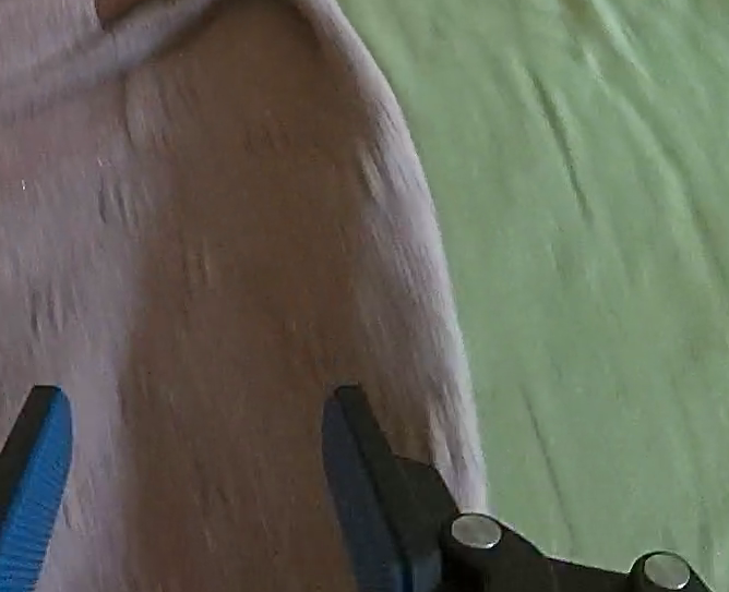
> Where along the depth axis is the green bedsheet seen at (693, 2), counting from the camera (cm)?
19.4 centimeters
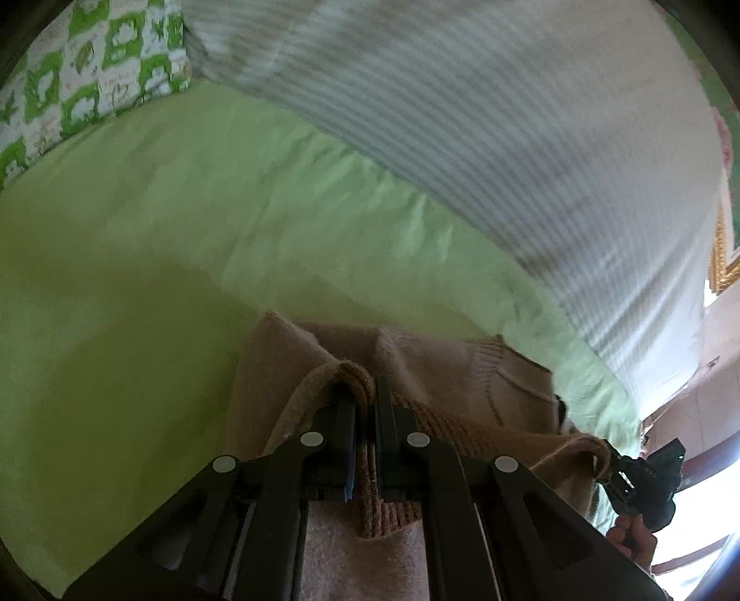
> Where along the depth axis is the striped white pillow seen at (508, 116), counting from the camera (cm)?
14.5 centimeters
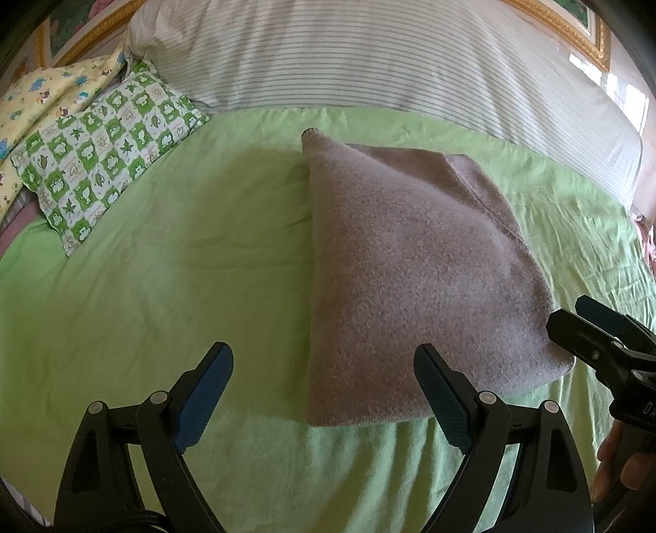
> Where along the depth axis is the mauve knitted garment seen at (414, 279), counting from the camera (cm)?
17.1 centimeters
